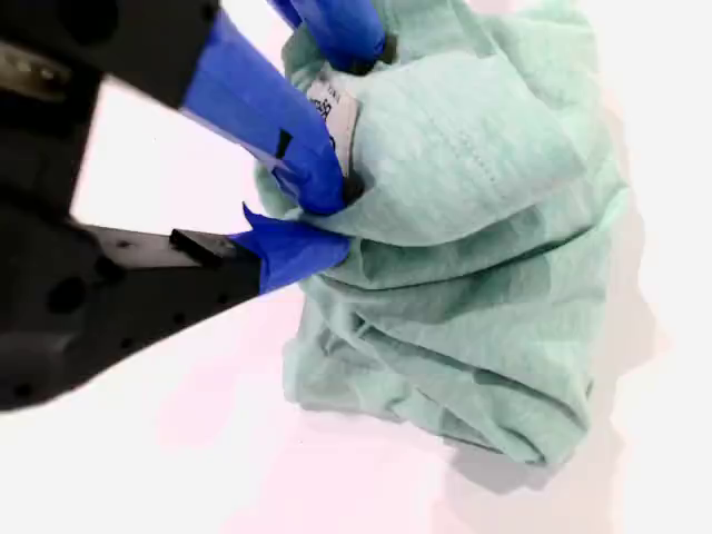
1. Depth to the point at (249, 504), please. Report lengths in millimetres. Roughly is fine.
227 millimeters.
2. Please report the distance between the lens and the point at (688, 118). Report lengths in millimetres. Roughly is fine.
149 millimeters.
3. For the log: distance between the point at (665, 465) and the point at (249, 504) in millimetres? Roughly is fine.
180 millimeters.
